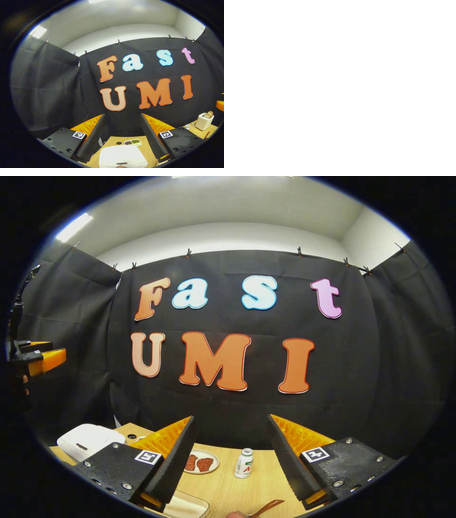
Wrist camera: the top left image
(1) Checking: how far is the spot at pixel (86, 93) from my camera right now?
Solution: 41.0 in
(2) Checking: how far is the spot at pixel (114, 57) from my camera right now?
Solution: 36.5 in
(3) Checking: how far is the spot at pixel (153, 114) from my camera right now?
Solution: 24.1 in
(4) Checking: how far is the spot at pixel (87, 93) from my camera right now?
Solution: 41.0 in
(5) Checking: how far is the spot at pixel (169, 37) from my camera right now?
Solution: 23.3 in
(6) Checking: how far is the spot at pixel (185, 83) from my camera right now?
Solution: 18.6 in
